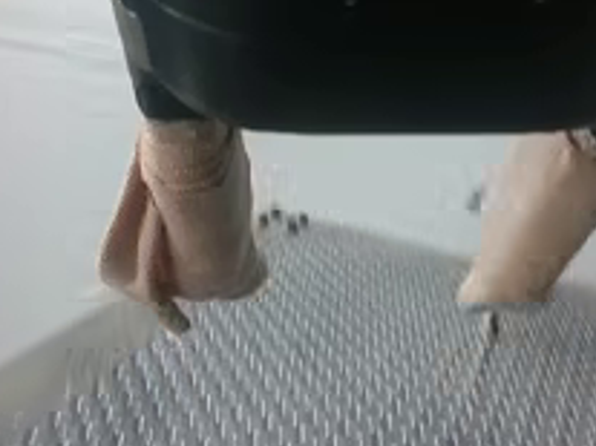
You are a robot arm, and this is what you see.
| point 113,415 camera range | 19.5 in |
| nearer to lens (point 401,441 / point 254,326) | point 401,441 |
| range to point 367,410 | 21.0 in |
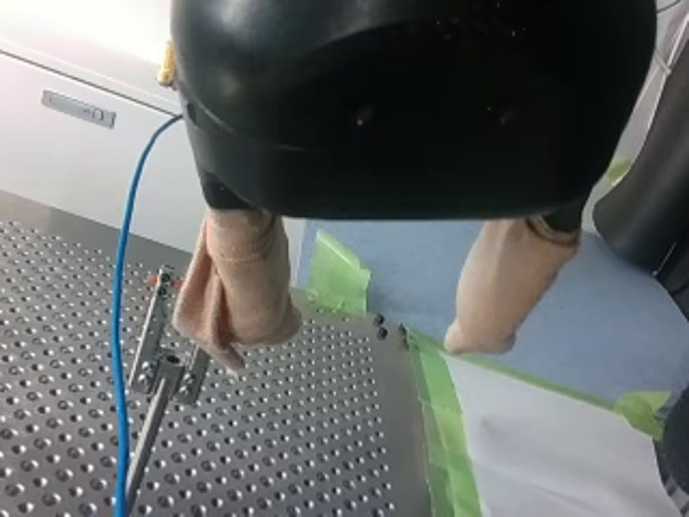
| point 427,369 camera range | 26.3 in |
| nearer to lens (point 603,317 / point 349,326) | point 349,326 |
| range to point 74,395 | 17.2 in |
